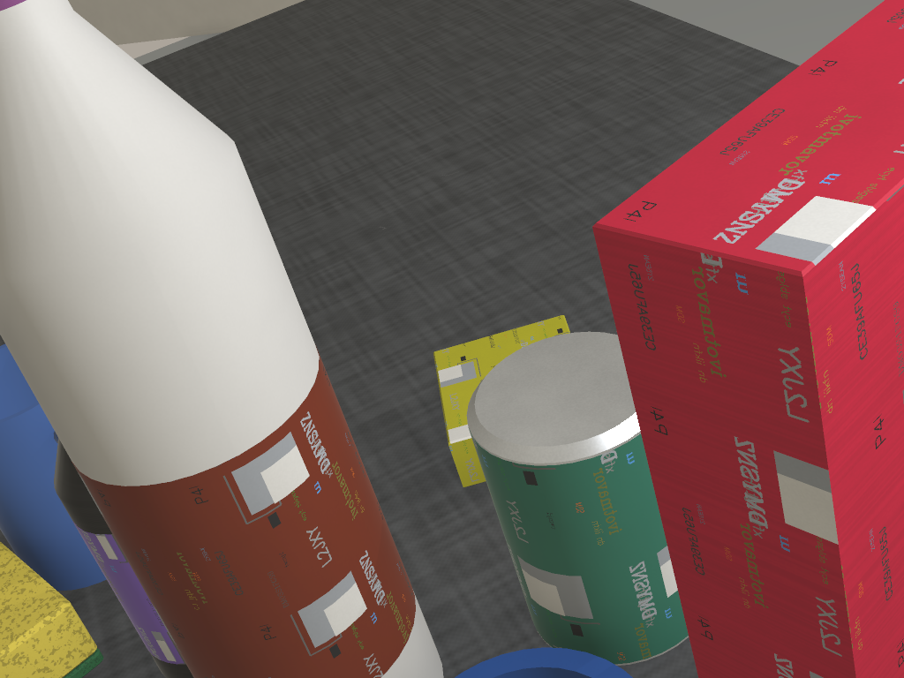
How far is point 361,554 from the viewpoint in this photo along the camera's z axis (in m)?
0.424

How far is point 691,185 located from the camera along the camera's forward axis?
12.21 inches

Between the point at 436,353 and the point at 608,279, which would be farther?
the point at 436,353

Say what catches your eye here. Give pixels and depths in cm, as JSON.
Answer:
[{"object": "can", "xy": [577, 498], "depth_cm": 41.8}]

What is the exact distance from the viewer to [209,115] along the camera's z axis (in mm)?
1105

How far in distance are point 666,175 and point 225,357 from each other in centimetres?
13.8

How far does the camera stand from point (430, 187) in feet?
2.819

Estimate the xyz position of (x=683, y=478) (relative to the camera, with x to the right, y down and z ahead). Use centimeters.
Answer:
(6.4, 3.9, 34.1)

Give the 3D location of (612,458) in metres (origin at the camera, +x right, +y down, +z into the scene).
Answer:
(0.054, 0.040, 0.411)

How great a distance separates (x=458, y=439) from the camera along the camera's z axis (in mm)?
565

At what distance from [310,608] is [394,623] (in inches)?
1.72

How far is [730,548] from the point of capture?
0.344 meters

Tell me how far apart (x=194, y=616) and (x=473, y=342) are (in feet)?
0.842

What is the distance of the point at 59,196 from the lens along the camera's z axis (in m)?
0.331

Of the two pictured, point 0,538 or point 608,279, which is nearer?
point 608,279

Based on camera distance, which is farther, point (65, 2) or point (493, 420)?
point (493, 420)

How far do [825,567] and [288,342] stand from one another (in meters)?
0.172

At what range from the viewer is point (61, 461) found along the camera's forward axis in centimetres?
47.1
